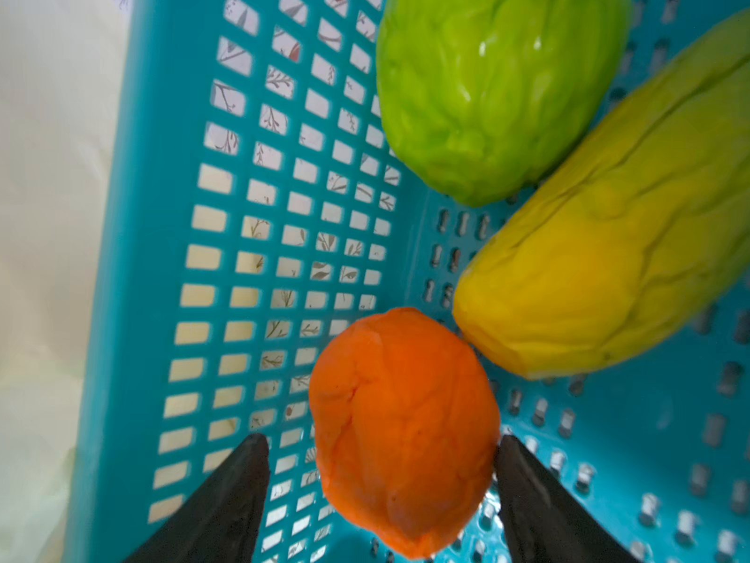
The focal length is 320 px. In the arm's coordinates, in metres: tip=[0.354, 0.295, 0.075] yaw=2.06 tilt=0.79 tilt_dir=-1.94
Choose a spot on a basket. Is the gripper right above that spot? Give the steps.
Basket: at (274, 230)
Where the gripper would land: (379, 453)
Gap right in the image ≈ -0.031 m
Gap up in the image ≈ 0.064 m
Image right, in the arm's axes = (cos(yaw), sin(yaw)) = (cos(2.06), sin(2.06)) = (-0.470, 0.883)
Image up, in the arm's axes = (-sin(yaw), cos(yaw)) = (-0.883, -0.470)
Move = gap right × image right + gap up × image up = -0.031 × (-0.470, 0.883) + 0.064 × (-0.883, -0.470) = (-0.042, -0.057) m
New position = tip + move = (0.354, 0.295) + (-0.042, -0.057) = (0.312, 0.238) m
Length of the move = √((-0.042)² + (-0.057)²) = 0.071 m
Lined up (within 0.02 m)? 0.071 ≥ 0.02, so no
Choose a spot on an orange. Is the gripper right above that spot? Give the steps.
Orange: at (402, 401)
Where the gripper would land: (379, 453)
Gap right in the image ≈ 0.011 m
Gap up in the image ≈ 0.016 m
Image right, in the arm's axes = (cos(yaw), sin(yaw)) = (cos(2.06), sin(2.06)) = (-0.470, 0.883)
Image up, in the arm's axes = (-sin(yaw), cos(yaw)) = (-0.883, -0.470)
Move = gap right × image right + gap up × image up = 0.011 × (-0.470, 0.883) + 0.016 × (-0.883, -0.470) = (-0.019, 0.002) m
New position = tip + move = (0.354, 0.295) + (-0.019, 0.002) = (0.335, 0.297) m
Length of the move = √((-0.019)² + 0.002²) = 0.019 m
Lined up (within 0.02 m)? 0.019 < 0.02, so yes
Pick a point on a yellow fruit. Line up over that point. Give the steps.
Yellow fruit: at (700, 176)
Where the gripper would land: (379, 453)
Gap right in the image ≈ 0.075 m
Gap up in the image ≈ 0.065 m
Image right, in the arm's axes = (cos(yaw), sin(yaw)) = (cos(2.06), sin(2.06)) = (-0.470, 0.883)
Image up, in the arm's axes = (-sin(yaw), cos(yaw)) = (-0.883, -0.470)
Move = gap right × image right + gap up × image up = 0.075 × (-0.470, 0.883) + 0.065 × (-0.883, -0.470) = (-0.093, 0.036) m
New position = tip + move = (0.354, 0.295) + (-0.093, 0.036) = (0.261, 0.331) m
Length of the move = √((-0.093)² + 0.036²) = 0.100 m
Lined up to begin with (within 0.02 m)? 0.100 ≥ 0.02, so no
